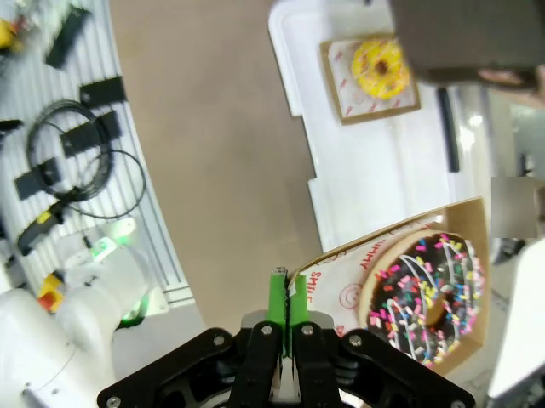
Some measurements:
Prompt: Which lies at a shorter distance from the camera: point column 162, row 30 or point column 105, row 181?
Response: Point column 162, row 30

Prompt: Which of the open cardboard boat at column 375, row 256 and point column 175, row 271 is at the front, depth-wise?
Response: The open cardboard boat at column 375, row 256

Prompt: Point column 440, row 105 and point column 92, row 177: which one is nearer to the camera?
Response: Point column 440, row 105

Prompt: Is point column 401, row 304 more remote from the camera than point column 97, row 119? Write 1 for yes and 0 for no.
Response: 0

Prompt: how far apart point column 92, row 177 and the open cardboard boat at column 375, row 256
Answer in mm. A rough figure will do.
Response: 629mm

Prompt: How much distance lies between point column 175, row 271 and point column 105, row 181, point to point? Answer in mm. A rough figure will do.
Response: 258mm

